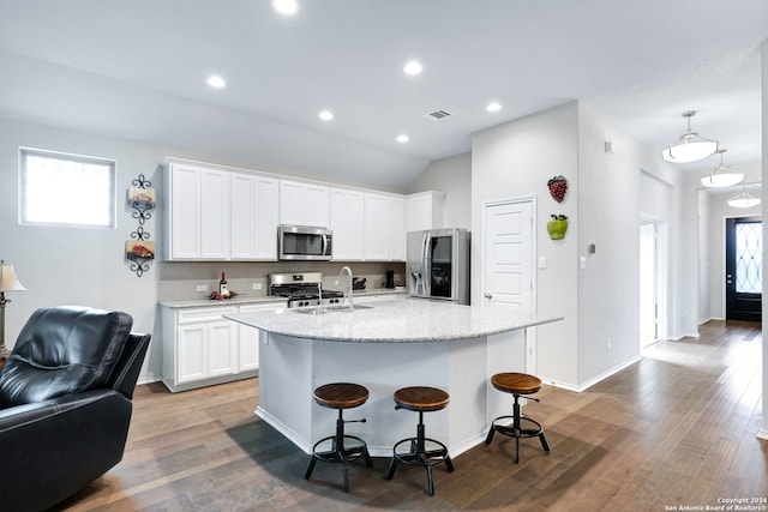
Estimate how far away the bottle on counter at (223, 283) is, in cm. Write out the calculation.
Edges: (221, 272), (226, 298)
Actual size ≈ 32.5 cm
Size in the image = sqrt((226 - 221)^2 + (298 - 272)^2) = 26 px
Focal length ≈ 390 px
Depth = focal length * actual size / size in the image = 390 * 32.5 / 26 = 487.5 cm
